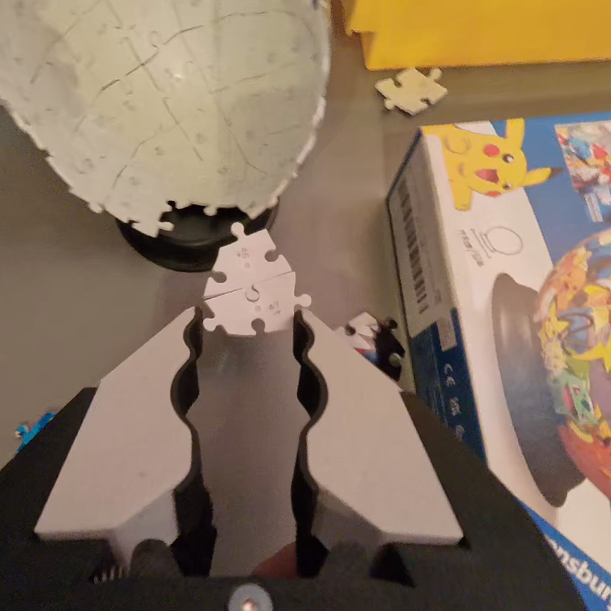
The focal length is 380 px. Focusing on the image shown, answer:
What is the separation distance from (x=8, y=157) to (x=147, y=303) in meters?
0.123

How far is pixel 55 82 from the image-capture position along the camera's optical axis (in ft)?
0.539

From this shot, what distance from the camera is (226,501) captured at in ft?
0.516

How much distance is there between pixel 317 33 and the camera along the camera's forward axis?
0.151 m

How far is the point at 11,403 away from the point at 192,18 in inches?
7.89

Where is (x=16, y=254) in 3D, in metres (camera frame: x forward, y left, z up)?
(0.184, 0.154, 0.026)

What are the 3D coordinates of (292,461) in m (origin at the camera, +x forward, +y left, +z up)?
(0.168, 0.006, -0.073)

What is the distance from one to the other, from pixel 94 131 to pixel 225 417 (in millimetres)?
152

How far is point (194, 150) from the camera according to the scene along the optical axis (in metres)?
0.207

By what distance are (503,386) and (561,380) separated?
0.020 meters

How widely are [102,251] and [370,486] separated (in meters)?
0.183

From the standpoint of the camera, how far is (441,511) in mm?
67

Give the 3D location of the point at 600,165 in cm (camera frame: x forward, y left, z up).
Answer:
(18.2, -11.7, 5.4)

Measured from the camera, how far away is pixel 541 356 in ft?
0.493

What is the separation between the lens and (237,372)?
179 mm

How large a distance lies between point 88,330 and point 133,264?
0.136 ft

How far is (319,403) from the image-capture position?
99 mm

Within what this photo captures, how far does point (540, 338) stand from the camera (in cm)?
15.3
